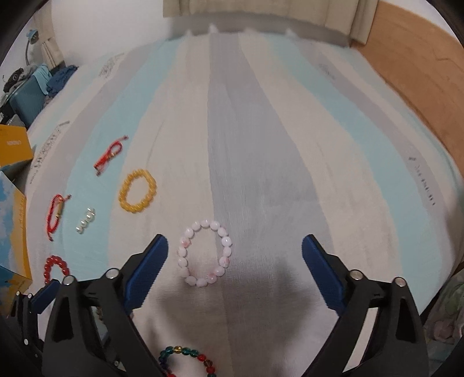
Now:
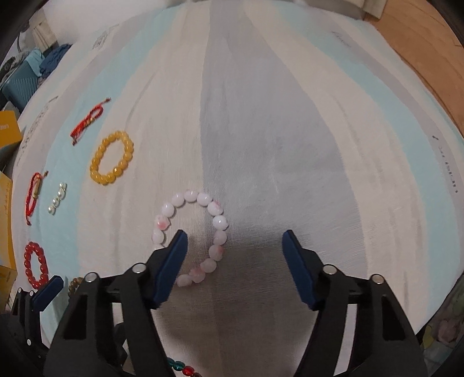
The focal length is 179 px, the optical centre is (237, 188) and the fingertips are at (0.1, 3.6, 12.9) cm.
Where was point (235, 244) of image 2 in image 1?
[237, 257]
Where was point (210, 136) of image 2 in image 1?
[217, 177]
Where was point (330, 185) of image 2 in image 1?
[306, 213]
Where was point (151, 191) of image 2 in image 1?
[174, 219]
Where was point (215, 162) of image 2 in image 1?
[222, 198]
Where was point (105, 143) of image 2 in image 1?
[130, 178]
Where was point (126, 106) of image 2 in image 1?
[144, 147]
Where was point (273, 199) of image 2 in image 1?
[264, 225]
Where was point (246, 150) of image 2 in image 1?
[243, 189]
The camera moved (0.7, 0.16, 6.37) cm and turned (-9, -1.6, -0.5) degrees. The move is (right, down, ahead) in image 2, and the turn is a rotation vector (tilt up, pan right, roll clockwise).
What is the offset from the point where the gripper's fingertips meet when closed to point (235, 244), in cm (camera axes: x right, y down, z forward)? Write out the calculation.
In image 1: (237, 257)
Lens distortion: too large to triangulate
Depth ≈ 13.6 cm
Right of the camera ≈ -0.2 cm
Down from the camera ≈ 4.4 cm
Offset = (right, down, depth) - fingertips = (-0.2, 4.4, 13.6) - (0.1, 3.6, 12.9) = (-0.3, 0.8, 0.7) cm
If I closed now, would that point be between the fingertips? yes
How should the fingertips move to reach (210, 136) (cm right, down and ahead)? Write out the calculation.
In image 1: (217, 177)
Lens distortion: too large to triangulate
Depth ≈ 17.4 cm
Right of the camera ≈ -2.7 cm
Down from the camera ≈ -5.3 cm
Offset = (right, down, depth) - fingertips = (-2.7, -5.3, 17.4) - (0.1, 3.6, 12.9) = (-2.8, -8.9, 4.5) cm
If I closed now, would that point be between the fingertips? no
